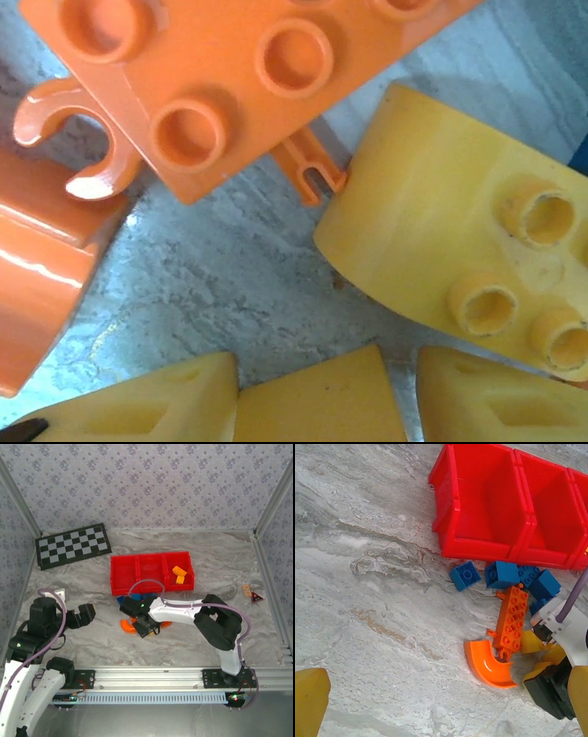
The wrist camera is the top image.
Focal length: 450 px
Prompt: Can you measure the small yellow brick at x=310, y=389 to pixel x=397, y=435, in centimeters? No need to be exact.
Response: About 2 cm

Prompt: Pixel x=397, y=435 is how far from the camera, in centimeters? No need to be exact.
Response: About 7 cm

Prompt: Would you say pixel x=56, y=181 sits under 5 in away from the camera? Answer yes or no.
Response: Yes

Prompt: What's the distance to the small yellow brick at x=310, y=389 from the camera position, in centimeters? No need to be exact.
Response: About 9 cm

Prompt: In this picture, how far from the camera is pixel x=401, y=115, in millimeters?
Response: About 68 mm

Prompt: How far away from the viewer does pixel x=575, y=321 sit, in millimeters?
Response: About 66 mm

